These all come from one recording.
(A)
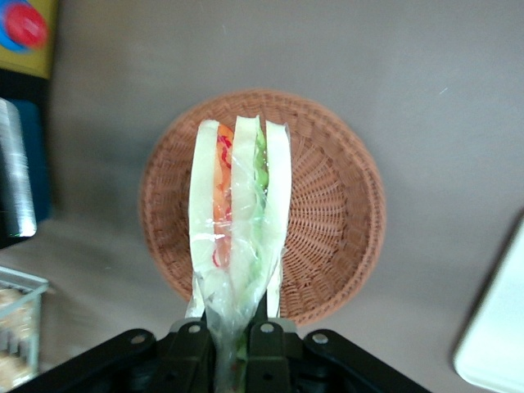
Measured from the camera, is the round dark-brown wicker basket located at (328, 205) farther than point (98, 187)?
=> no
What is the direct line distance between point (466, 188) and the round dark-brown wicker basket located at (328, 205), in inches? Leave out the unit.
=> 6.6
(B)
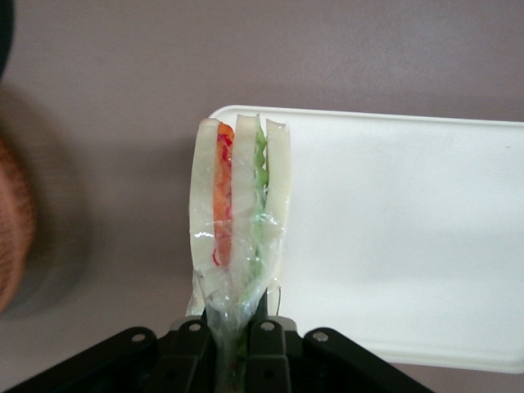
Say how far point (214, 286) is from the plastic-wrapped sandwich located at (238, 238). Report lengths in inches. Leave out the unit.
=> 0.9
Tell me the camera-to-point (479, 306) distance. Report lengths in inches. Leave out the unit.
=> 13.2
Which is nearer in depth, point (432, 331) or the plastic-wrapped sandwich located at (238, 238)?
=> plastic-wrapped sandwich located at (238, 238)
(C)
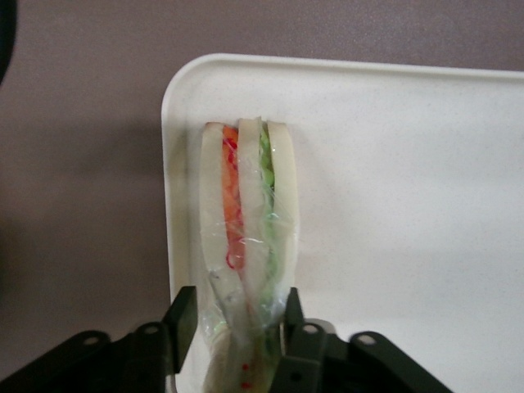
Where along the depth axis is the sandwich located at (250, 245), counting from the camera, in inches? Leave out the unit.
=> 5.5
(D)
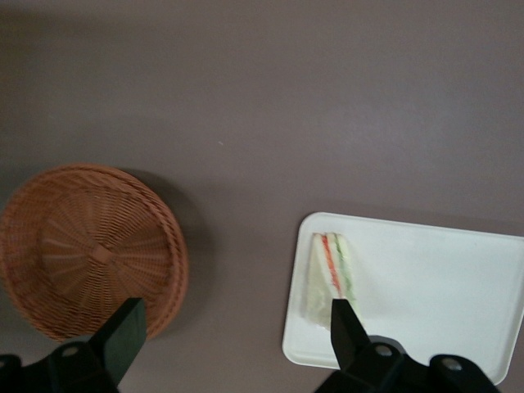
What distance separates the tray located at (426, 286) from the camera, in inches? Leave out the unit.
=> 20.2
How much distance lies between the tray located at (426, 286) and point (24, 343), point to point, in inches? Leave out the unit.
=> 27.4
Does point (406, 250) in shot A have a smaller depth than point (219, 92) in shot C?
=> no
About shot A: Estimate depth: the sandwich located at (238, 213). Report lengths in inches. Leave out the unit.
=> 5.7
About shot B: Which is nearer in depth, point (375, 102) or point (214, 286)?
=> point (214, 286)
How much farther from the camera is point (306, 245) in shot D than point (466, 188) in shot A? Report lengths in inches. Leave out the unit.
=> 4.8
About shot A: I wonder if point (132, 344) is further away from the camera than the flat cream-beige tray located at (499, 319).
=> no
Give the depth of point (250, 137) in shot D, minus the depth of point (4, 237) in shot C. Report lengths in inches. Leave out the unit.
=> 10.4
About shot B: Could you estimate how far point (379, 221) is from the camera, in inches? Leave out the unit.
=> 12.4
